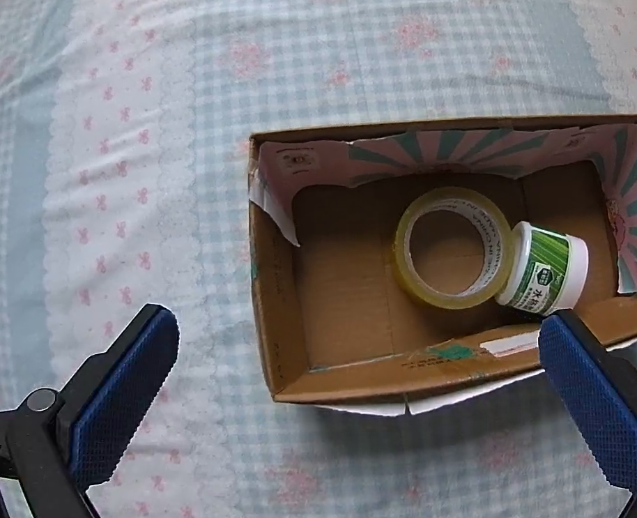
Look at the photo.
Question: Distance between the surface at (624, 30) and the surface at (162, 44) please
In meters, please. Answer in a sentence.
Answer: Measured in 3D, the distance from the surface at (624, 30) to the surface at (162, 44) is 0.532 meters.

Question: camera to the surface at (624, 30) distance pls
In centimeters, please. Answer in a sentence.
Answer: The distance between the lens and the surface at (624, 30) is 35.5 centimeters.

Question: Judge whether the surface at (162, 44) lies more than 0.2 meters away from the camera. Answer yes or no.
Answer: Yes.

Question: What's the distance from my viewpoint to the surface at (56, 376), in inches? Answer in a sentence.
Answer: The depth of the surface at (56, 376) is 14.3 inches.

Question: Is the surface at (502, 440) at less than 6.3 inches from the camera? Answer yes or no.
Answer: No.

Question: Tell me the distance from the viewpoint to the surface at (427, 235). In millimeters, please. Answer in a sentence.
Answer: From the viewpoint of this photo, the surface at (427, 235) is 352 millimeters away.

